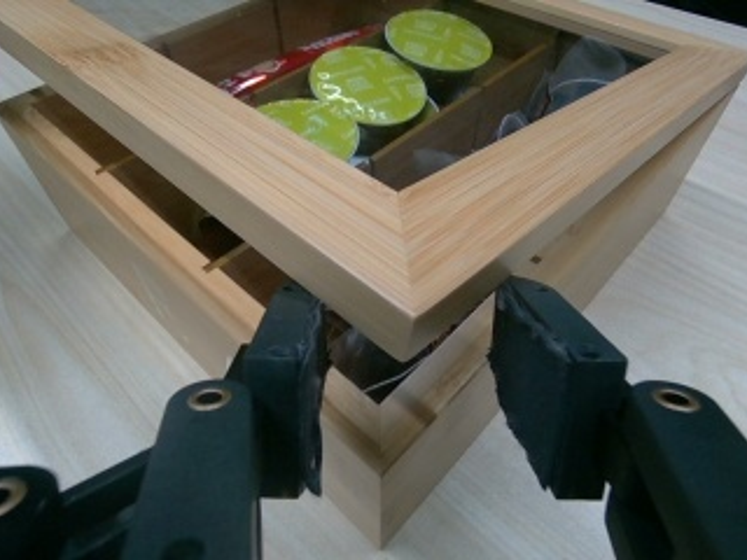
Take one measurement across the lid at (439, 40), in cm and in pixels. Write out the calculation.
Actual size: about 5.3 cm
Opposite edges: (385, 30), (490, 51)
Size in pixels = sqrt((490 - 385)^2 + (51 - 30)^2) = 107 px
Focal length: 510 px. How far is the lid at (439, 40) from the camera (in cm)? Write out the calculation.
Depth = focal length * actual size / size in pixels = 510 * 5.3 / 107 = 25.3 cm
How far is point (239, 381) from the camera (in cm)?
7.2
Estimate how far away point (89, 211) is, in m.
0.196
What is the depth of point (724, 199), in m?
0.279
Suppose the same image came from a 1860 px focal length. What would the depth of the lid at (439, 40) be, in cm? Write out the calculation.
Depth = focal length * actual size / size in pixels = 1860 * 5.3 / 107 = 92.1 cm
